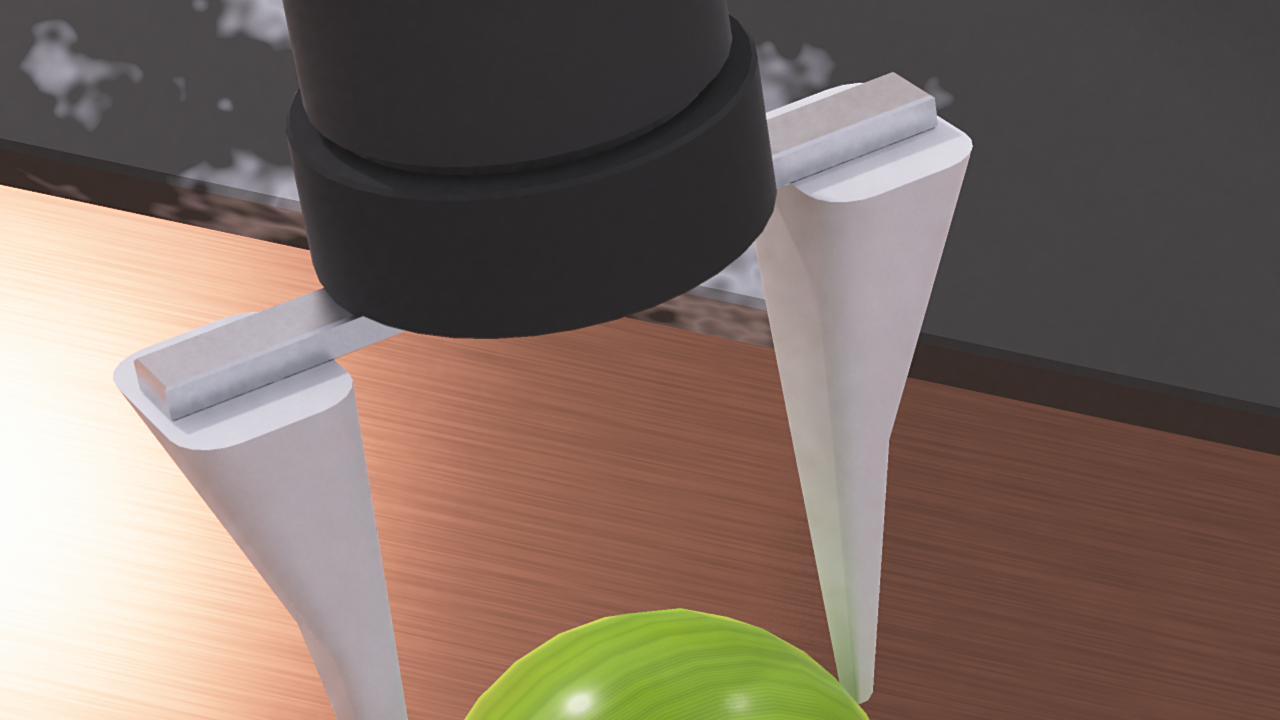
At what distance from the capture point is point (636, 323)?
175.1cm

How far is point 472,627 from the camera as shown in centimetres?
170.6

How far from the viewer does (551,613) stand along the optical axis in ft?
5.603

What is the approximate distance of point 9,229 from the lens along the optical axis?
176.7 cm

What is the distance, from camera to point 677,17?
2.141 ft

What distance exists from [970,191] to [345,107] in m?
0.474

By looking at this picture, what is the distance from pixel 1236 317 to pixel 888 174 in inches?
16.27

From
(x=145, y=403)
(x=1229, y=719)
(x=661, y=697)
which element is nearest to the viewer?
(x=145, y=403)

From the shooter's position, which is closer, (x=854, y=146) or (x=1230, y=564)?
(x=854, y=146)

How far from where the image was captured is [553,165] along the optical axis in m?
0.654

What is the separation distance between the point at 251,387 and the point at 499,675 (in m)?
1.035

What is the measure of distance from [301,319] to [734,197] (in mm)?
68

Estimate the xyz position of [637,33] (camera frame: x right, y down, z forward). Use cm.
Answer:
(0.0, -4.7, 64.7)

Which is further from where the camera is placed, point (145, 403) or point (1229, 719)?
point (1229, 719)

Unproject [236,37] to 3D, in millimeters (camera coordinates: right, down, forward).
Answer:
(-102, -82, 1131)

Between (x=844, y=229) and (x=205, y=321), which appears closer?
(x=844, y=229)

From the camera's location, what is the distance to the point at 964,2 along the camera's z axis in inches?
44.58

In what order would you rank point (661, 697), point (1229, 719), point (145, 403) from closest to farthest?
point (145, 403) → point (661, 697) → point (1229, 719)

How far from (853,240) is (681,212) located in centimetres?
5.0

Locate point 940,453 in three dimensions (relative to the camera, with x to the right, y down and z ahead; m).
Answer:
(0.116, 0.036, 1.730)

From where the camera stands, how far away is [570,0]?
639 mm

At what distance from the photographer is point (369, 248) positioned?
0.662 meters
